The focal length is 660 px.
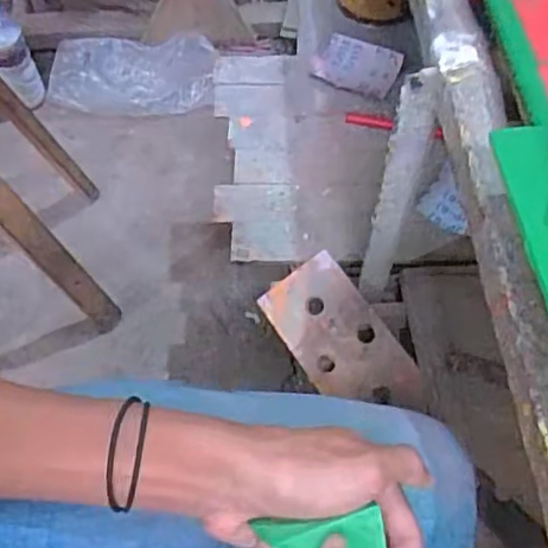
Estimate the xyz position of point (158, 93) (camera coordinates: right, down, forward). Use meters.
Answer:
(-0.213, -0.334, 1.200)

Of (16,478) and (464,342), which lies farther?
(464,342)

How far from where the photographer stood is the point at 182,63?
1220 mm

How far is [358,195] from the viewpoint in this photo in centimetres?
74.8

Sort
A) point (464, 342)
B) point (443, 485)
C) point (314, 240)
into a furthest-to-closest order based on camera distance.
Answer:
point (314, 240), point (464, 342), point (443, 485)

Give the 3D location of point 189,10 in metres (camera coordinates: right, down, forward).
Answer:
(-0.159, -0.494, 1.206)

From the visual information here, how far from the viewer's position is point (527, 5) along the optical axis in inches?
16.46

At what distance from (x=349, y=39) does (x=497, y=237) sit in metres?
0.59

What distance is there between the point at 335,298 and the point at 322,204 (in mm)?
131

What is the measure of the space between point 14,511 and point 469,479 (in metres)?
0.26

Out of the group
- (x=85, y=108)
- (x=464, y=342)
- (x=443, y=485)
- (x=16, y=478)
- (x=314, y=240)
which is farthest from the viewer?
(x=85, y=108)

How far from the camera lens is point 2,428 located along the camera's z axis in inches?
11.50

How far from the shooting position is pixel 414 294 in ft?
2.20

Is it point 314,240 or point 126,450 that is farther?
point 314,240

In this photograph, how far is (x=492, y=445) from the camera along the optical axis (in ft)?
1.90

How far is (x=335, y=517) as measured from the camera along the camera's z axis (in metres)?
0.30

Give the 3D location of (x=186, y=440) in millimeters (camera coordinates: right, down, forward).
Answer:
(-39, 75, 306)

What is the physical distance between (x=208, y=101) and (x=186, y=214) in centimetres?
23.4

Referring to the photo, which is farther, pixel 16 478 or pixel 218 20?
pixel 218 20

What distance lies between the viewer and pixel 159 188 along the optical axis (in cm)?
112.3

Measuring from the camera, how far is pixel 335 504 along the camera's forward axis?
0.30 meters

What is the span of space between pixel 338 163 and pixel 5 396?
1.790ft

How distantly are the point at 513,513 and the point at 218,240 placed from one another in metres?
0.65
